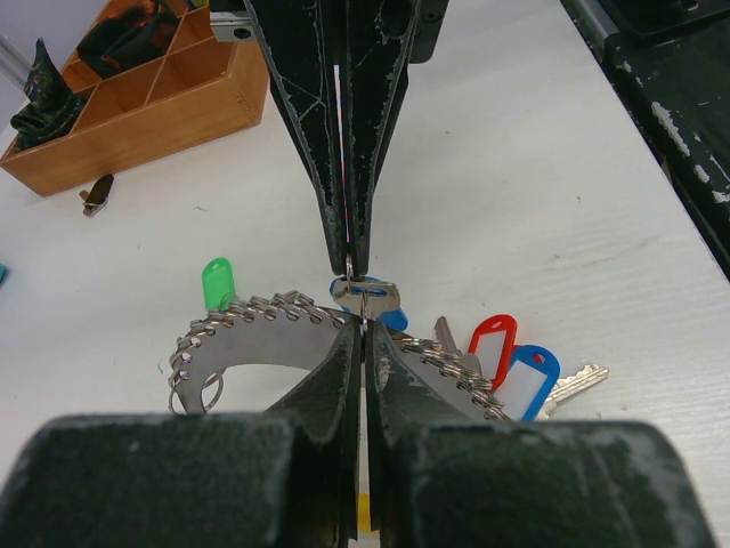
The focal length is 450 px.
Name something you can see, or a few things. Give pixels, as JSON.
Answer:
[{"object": "blue-tagged key", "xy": [392, 314]}]

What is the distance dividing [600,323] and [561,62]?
0.205 m

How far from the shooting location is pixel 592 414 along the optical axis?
0.183 metres

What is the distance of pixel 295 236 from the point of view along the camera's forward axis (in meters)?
0.299

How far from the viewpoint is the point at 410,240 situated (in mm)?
266

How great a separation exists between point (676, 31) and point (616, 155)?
0.355ft

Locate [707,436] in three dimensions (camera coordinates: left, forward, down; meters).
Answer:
(-0.127, 0.166, 0.062)

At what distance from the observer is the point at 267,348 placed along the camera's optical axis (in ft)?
0.510

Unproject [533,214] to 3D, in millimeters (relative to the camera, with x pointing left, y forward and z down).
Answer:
(-90, 247, -33)

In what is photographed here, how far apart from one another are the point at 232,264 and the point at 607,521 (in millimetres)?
299

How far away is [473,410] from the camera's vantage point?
15.5cm

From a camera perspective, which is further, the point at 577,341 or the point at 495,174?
the point at 495,174

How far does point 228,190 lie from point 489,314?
0.235m

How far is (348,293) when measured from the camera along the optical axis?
0.495 ft

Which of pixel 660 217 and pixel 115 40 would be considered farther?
pixel 115 40

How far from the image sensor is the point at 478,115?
0.308 metres

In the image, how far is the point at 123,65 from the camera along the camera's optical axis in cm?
43.9
